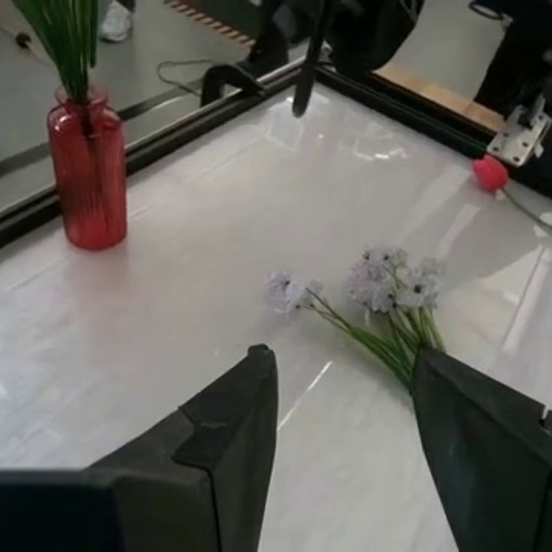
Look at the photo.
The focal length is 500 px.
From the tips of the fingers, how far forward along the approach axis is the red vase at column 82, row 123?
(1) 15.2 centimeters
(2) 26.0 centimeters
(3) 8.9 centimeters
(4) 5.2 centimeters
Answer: (2) 26.0 centimeters
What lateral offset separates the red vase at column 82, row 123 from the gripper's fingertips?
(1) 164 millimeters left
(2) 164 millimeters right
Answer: (1) 164 millimeters left
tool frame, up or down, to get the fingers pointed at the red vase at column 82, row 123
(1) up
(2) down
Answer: (1) up
